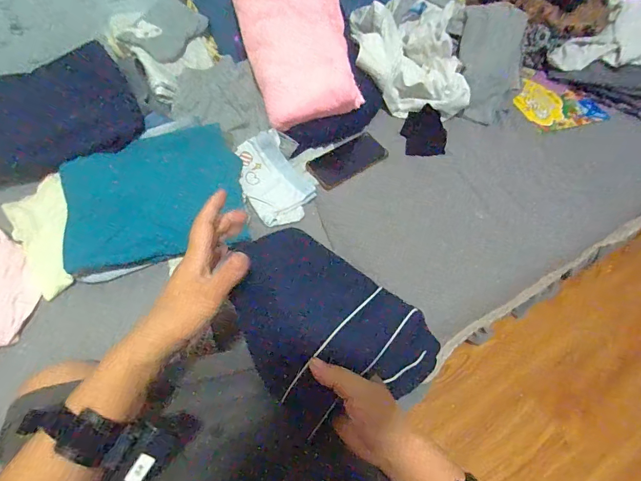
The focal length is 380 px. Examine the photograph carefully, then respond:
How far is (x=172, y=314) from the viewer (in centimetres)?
34.6

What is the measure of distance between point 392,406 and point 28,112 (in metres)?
0.755

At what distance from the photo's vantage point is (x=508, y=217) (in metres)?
0.682

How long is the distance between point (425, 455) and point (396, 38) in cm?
77.0

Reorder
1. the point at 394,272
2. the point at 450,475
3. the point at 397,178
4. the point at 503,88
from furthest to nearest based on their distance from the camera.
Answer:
the point at 503,88, the point at 397,178, the point at 394,272, the point at 450,475

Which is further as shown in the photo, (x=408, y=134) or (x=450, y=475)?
(x=408, y=134)

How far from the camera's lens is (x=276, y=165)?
0.711 meters

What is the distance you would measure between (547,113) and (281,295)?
805mm

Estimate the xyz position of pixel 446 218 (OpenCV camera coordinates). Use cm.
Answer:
(23.4, -4.0, 69.4)

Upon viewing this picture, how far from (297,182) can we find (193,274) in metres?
0.390

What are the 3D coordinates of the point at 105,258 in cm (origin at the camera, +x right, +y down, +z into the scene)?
(-31.7, 2.7, 57.3)

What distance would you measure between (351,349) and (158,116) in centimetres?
58.6

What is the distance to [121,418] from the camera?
323mm

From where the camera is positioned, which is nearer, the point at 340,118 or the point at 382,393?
the point at 382,393

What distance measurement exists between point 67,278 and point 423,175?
0.621m

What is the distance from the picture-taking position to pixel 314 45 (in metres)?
0.714

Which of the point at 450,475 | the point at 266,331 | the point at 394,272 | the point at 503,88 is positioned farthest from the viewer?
the point at 503,88

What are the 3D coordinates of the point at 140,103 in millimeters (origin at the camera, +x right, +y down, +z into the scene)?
(-333, -253, 724)

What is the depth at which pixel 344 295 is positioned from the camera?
15.95 inches

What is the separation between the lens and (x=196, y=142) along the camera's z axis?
0.687m

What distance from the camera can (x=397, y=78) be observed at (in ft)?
2.526

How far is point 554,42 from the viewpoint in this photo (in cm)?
92.0

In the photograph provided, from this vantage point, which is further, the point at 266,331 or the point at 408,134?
the point at 408,134
